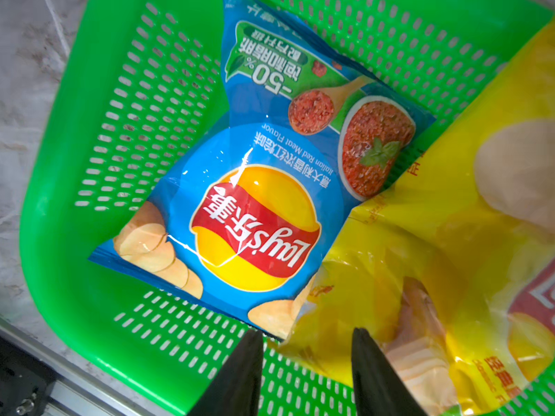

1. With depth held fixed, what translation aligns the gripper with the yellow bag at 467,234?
Shift 8.1 centimetres to the right and 2.3 centimetres up.
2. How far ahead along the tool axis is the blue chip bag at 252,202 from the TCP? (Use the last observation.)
About 6.1 centimetres along the axis.
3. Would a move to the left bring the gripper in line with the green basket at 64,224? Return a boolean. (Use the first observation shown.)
true
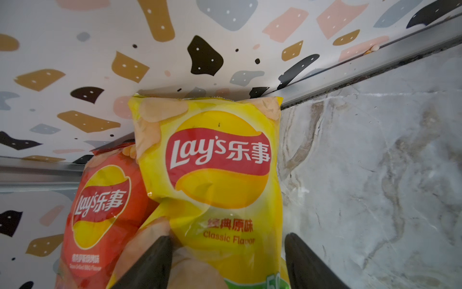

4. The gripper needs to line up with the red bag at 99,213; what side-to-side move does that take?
That's 12.8 centimetres to the left.
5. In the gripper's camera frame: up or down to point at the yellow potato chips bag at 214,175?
Go up.
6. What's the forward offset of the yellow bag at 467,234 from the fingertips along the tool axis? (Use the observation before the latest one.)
About 4.0 centimetres.
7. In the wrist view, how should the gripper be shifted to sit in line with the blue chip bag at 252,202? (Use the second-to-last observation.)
That's 3.3 centimetres to the left and 2.9 centimetres up.
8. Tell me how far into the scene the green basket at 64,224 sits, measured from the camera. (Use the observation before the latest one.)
It's 14.7 centimetres away.
